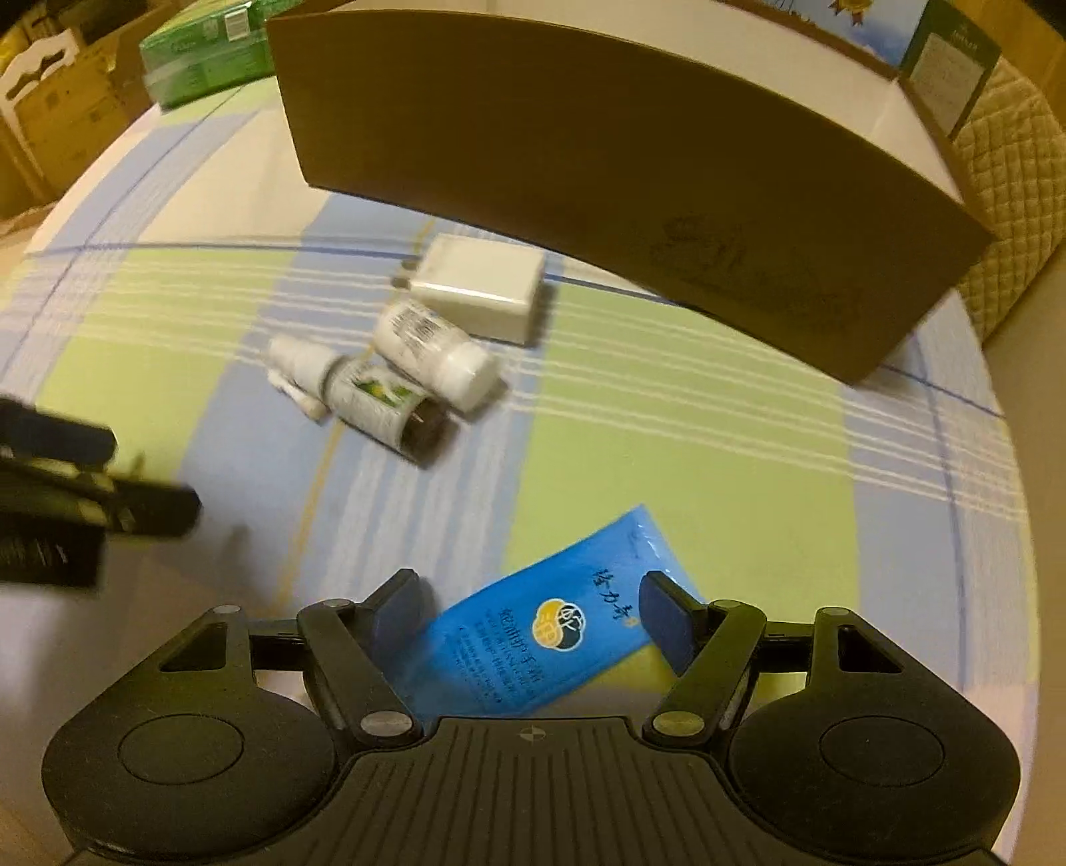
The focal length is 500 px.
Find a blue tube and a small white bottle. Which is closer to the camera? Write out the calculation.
Blue tube: pixel (538, 633), depth ~ 15.4 cm
Small white bottle: pixel (424, 344), depth ~ 17.7 cm
Comparison: 15.4 < 17.7
Closer: blue tube
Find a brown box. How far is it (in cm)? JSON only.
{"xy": [753, 170], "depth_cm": 15.0}
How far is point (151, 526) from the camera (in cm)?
11.9
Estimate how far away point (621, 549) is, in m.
0.171
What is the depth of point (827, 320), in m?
0.192
